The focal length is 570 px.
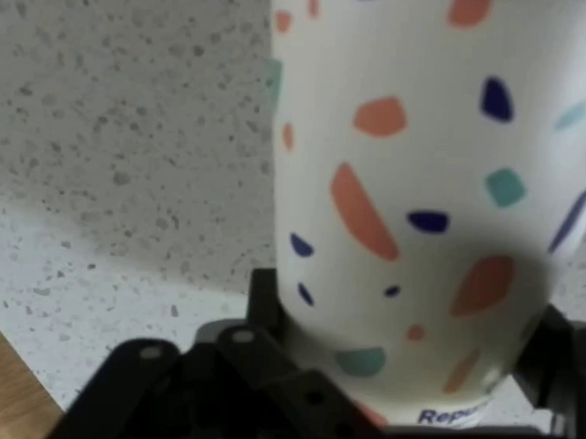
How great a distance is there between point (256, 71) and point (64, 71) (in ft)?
0.189

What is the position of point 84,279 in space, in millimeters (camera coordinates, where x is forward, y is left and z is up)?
(191, 71, -20)

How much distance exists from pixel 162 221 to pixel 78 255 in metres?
0.032

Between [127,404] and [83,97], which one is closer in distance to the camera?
[127,404]

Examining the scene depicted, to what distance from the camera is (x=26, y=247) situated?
18.7cm

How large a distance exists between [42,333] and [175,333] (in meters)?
0.047

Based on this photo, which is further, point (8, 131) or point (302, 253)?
point (8, 131)

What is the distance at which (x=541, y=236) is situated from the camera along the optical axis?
0.109 meters

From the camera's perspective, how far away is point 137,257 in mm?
188

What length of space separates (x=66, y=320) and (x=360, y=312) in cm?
12.0

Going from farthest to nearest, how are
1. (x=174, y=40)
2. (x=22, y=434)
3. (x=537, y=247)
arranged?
1. (x=22, y=434)
2. (x=174, y=40)
3. (x=537, y=247)

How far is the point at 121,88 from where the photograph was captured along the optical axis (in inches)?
6.75

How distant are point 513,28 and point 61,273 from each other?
0.159 meters

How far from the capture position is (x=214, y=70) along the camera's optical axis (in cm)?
17.0

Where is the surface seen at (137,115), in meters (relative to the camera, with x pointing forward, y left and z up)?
(0.174, 0.047, 0.032)

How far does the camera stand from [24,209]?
7.22 inches

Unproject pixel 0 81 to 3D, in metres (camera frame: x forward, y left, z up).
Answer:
(0.171, 0.088, 0.042)

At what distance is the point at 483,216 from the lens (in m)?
0.104

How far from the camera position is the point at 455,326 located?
0.120 meters

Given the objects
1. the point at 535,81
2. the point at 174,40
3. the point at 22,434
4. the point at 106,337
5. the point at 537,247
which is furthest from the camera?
the point at 22,434

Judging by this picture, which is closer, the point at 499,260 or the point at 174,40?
the point at 499,260

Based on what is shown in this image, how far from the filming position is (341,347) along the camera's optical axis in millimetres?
130

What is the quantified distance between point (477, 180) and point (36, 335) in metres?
0.164
